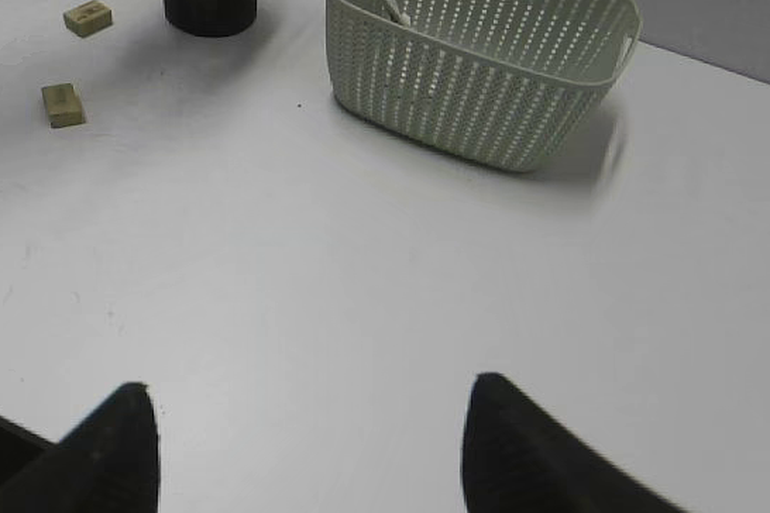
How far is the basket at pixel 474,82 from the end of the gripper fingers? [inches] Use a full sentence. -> The gap from the gripper tips to the basket at pixel 474,82 is around 14.7 inches.
